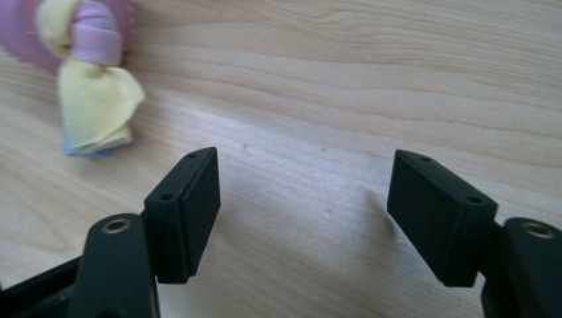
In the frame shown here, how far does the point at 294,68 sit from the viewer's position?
139 millimetres

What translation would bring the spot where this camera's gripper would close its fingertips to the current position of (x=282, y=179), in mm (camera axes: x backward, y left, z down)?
(-2, 8, 2)

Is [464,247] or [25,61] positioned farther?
[25,61]

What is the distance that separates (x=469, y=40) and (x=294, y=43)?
0.090 metres

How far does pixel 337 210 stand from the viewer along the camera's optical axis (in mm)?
108

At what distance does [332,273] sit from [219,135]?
0.070 m

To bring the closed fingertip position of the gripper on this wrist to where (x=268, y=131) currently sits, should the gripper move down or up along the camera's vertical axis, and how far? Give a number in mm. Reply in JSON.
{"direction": "up", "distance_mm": 18}

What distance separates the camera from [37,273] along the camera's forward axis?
9.9cm

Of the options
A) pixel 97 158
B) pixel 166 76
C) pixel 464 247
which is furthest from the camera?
pixel 166 76

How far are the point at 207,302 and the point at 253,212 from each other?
0.034 meters

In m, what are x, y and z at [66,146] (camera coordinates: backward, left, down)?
(-0.104, 0.078, -0.004)

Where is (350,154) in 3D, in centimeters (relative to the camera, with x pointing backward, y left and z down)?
(-11.9, -2.9, -0.2)

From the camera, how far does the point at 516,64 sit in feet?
0.458

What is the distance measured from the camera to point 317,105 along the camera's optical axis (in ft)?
0.425

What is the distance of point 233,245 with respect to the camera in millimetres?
103

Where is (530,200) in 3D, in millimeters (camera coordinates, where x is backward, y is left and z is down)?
(-109, -95, 16)

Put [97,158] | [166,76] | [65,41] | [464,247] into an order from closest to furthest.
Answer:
[464,247] < [65,41] < [97,158] < [166,76]

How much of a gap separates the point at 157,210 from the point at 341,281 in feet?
0.216

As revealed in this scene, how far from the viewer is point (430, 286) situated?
3.77 inches

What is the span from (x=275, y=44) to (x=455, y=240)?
4.72 inches

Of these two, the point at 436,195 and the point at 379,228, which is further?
the point at 379,228

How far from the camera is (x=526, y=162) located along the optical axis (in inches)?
4.57

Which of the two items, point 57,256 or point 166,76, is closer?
point 57,256

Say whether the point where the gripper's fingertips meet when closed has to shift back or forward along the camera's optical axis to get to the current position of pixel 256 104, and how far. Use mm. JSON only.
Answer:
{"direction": "forward", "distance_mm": 18}

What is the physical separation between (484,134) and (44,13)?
0.171 meters

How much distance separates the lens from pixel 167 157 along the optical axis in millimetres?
119

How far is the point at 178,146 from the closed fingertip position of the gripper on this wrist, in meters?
0.054
